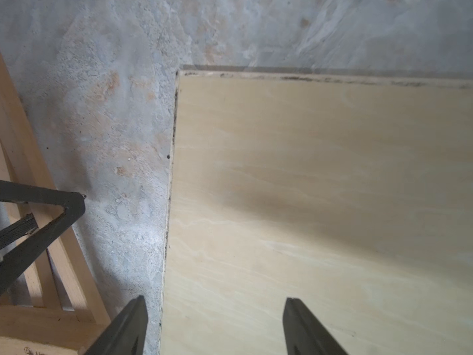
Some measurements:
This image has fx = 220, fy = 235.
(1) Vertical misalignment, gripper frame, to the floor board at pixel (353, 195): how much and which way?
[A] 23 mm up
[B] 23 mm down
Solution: A
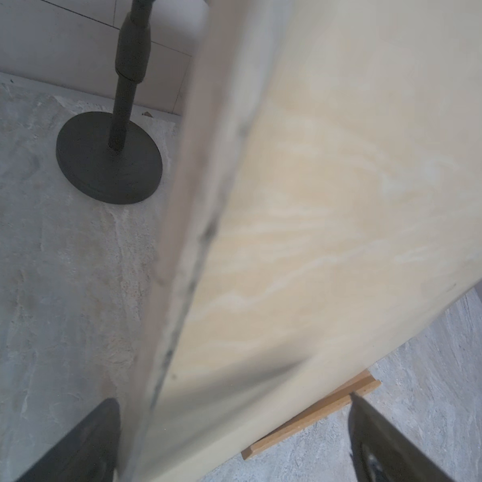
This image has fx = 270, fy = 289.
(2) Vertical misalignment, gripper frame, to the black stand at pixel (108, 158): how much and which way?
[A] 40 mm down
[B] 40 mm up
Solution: B
